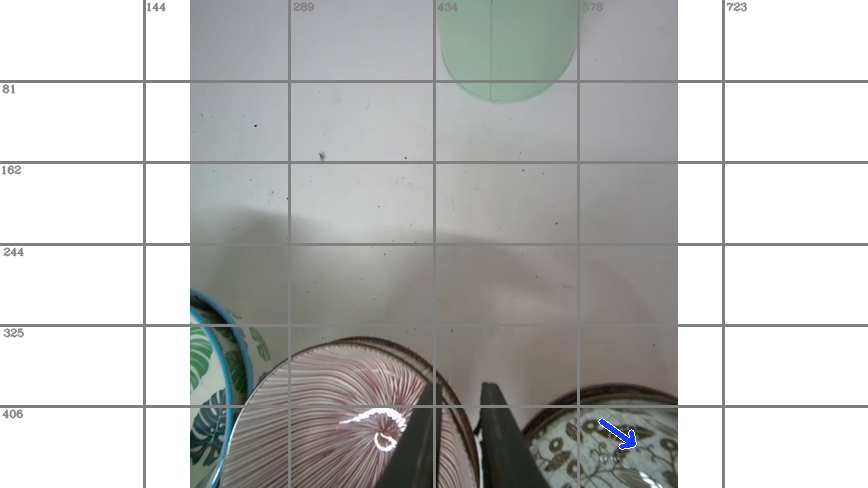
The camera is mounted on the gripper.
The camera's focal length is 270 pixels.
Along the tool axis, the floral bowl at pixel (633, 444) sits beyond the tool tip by 0.9 in.
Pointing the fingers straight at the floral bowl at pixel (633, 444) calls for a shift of 3.6 in right and 2.5 in down.
